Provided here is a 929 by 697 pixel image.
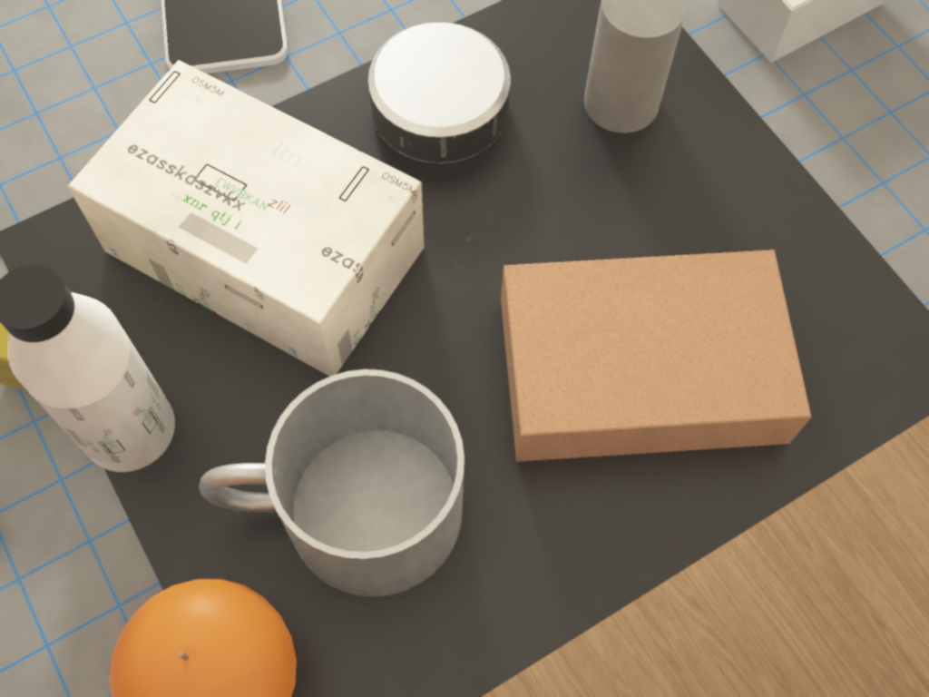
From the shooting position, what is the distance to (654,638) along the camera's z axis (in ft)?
4.53

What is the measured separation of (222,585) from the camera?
0.49m

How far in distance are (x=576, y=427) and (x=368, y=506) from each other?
11.6 centimetres

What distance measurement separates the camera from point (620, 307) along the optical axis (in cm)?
57.2

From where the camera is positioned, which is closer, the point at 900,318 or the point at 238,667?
the point at 238,667

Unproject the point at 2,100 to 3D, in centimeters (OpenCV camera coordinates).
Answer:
(-28.9, -15.5, 67.6)

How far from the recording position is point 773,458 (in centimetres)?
58.1

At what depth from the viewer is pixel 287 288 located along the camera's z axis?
543 mm

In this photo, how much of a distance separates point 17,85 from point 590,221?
0.37 metres

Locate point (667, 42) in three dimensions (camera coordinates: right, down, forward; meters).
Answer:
(0.112, -0.170, 0.600)

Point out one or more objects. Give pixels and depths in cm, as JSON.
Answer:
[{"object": "can", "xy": [439, 92], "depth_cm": 63.8}, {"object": "bottle", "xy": [83, 370], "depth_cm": 47.3}]

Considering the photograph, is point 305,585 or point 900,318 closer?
point 305,585

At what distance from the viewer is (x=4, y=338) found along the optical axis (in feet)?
1.84

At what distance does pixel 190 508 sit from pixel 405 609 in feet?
0.41

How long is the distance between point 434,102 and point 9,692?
0.39 metres

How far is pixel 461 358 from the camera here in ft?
1.98

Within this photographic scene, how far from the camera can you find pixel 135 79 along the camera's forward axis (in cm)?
68.4

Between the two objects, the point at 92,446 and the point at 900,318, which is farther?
the point at 900,318
